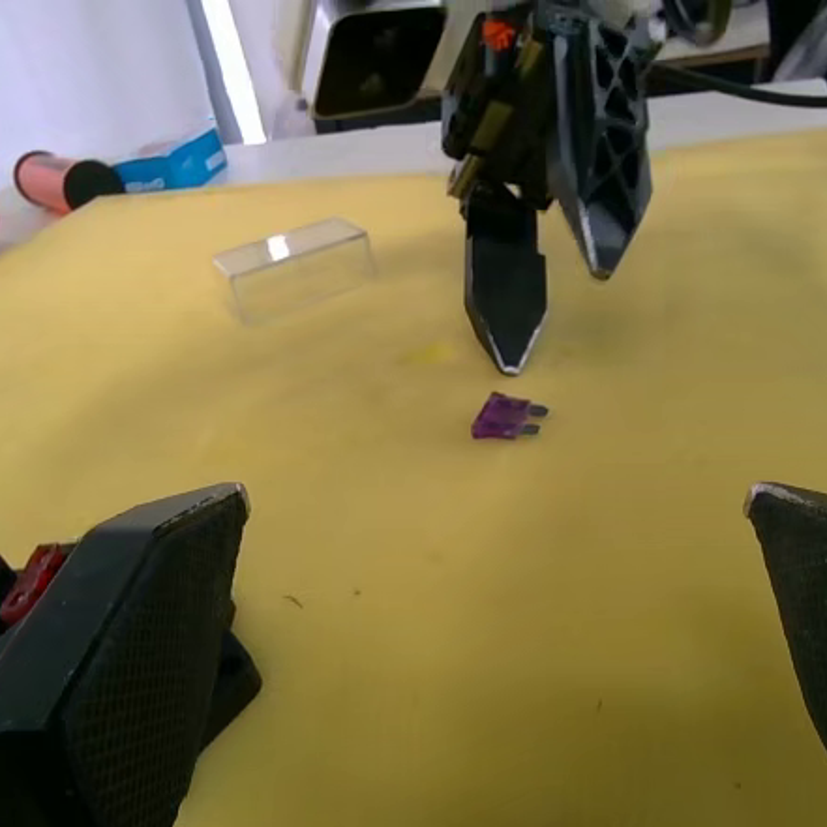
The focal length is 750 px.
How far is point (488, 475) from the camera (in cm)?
20.2
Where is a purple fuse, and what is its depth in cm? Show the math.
Pixel: (507, 417)
Edges: (479, 415), (544, 415)
Apparent size = 544 - 479 = 65 px
Actual size ≈ 2.0 cm
Distance from the camera = focal length · actual size / apparent size = 750 · 2.0 / 65 = 23.1 cm
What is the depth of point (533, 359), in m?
0.251
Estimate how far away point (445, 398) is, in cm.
24.0
